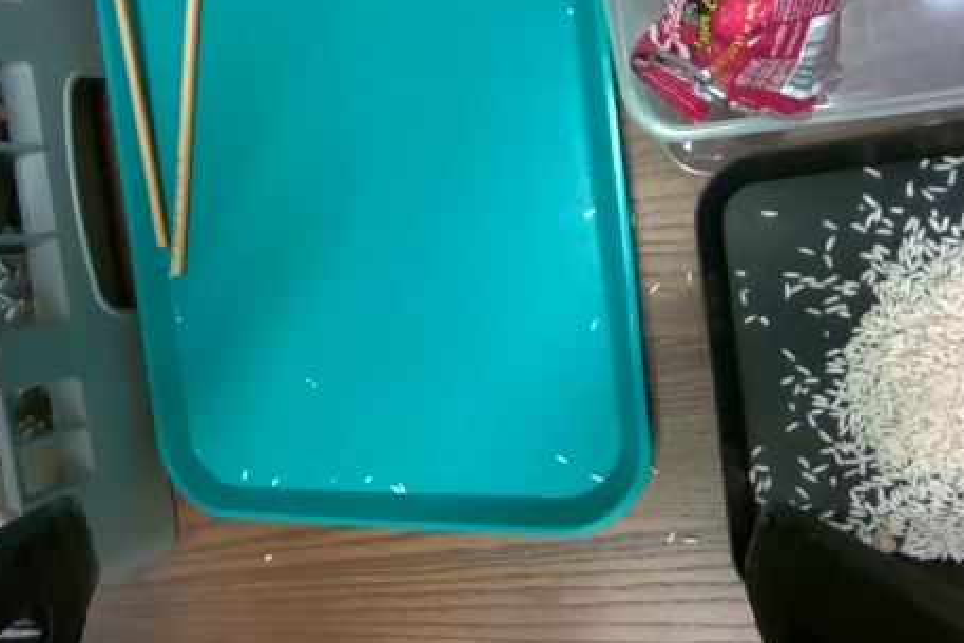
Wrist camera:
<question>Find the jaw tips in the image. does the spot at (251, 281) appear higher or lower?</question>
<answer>higher</answer>
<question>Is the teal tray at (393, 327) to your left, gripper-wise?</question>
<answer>yes</answer>
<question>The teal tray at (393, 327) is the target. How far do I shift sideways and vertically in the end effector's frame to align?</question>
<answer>left 1.5 cm / down 10.6 cm</answer>
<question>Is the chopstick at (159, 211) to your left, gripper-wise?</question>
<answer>yes</answer>
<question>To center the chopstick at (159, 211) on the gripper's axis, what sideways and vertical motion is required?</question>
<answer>left 16.5 cm / down 6.4 cm</answer>
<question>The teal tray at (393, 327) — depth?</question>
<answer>~37.6 cm</answer>
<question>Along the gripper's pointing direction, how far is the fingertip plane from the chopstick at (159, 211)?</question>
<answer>~33.6 cm</answer>
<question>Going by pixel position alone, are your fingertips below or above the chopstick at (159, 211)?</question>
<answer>below</answer>
